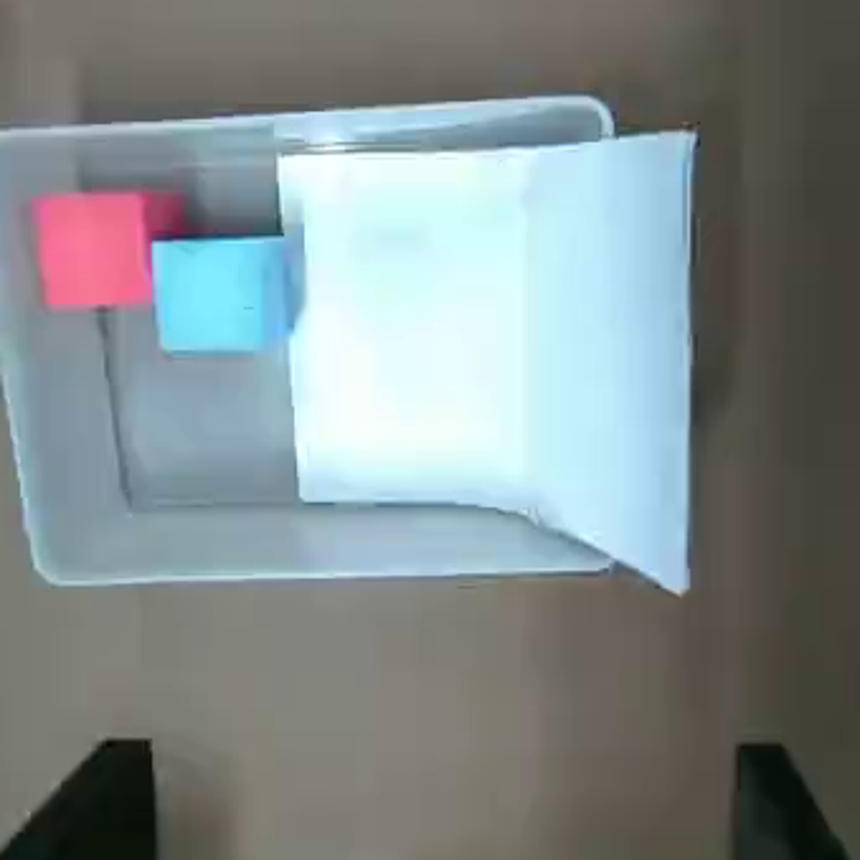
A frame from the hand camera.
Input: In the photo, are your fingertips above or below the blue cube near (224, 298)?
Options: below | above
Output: below
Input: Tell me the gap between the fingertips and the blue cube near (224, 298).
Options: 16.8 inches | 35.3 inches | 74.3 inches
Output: 16.8 inches
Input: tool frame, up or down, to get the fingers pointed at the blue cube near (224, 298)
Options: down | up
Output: up
